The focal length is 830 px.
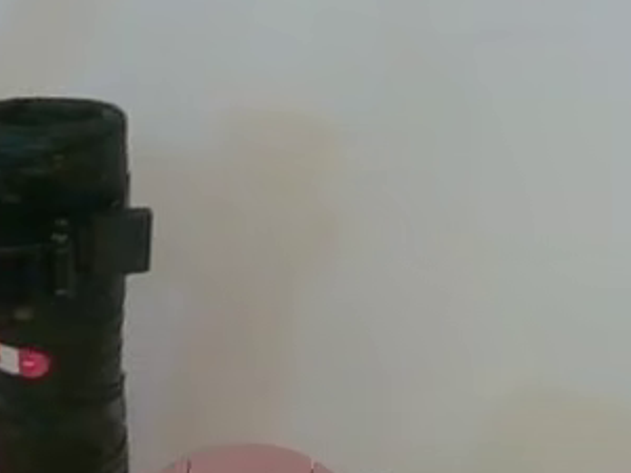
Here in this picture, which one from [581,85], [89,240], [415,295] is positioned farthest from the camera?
[415,295]

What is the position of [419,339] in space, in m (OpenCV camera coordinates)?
(0.042, 0.043, 0.344)

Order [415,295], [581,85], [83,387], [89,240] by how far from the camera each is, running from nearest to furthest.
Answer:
[89,240]
[83,387]
[581,85]
[415,295]

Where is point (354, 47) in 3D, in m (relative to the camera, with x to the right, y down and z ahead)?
(0.014, -0.073, 0.339)

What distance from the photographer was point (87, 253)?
0.750ft

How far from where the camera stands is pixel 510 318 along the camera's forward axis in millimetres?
327

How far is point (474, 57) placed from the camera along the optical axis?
320 millimetres

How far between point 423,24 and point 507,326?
11.9cm

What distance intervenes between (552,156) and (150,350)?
0.690 feet

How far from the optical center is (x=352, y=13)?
338 millimetres

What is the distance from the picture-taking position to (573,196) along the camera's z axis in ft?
1.019

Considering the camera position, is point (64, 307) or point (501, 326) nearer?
point (64, 307)

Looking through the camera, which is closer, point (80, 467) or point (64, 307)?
point (64, 307)

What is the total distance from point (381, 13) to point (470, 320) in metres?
0.124

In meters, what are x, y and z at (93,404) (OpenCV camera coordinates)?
(-0.072, 0.054, 0.259)

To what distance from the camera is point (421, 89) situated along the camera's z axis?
329mm

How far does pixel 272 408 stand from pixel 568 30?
20.0cm

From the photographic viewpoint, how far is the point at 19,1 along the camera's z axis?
402 millimetres

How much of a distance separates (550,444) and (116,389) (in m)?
0.172

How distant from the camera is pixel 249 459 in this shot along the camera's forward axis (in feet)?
0.543

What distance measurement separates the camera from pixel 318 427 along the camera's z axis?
0.374m

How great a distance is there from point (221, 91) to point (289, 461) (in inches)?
8.99

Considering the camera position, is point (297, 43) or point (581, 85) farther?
point (297, 43)
